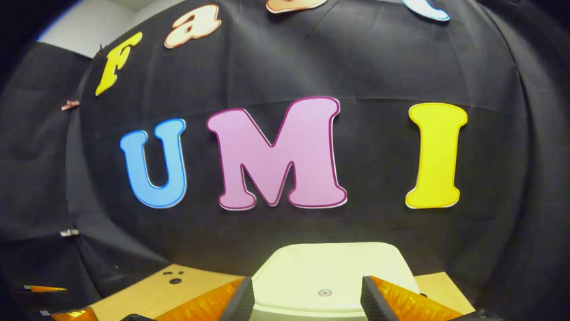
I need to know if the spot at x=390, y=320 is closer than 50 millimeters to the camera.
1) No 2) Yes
1
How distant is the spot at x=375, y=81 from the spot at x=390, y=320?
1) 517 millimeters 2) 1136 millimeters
1
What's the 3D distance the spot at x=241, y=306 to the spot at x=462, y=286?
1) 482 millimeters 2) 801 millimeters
2
